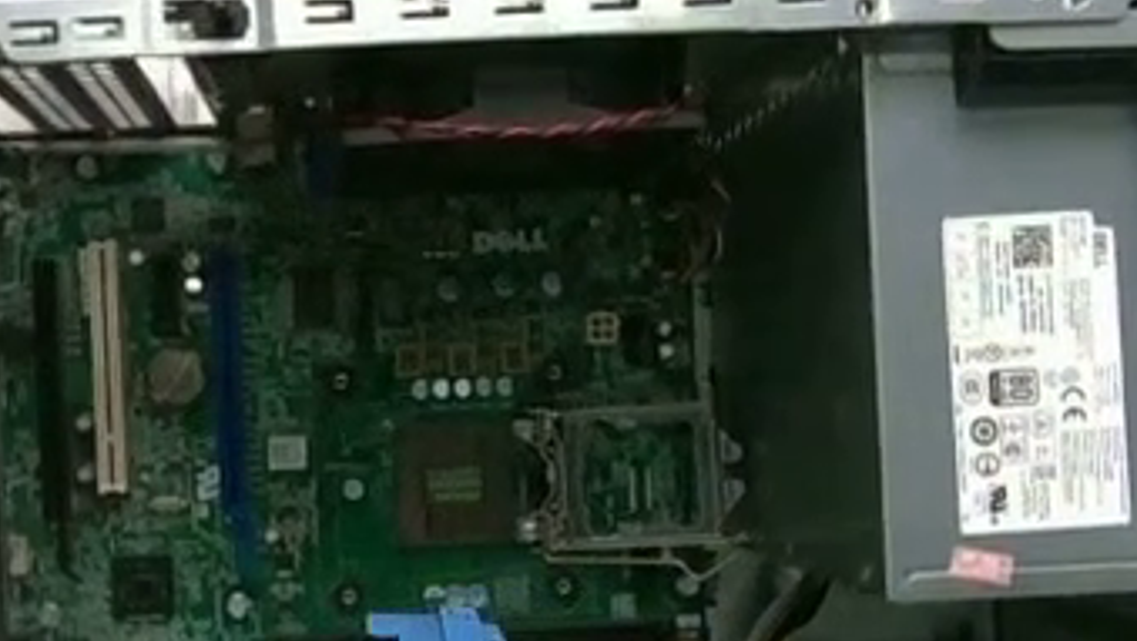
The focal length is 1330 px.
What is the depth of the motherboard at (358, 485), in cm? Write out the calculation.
Real size ~ 24.4 cm
Edges: (5, 494), (723, 476)
Size in the image = sqrt((723 - 5)**2 + (494 - 476)**2) = 718 px
Depth = focal length * real size / size in the image = 1330 * 24.4 / 718 = 45.2 cm
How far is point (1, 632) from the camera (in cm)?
45.4
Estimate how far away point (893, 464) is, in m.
0.322
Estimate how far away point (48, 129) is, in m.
0.443
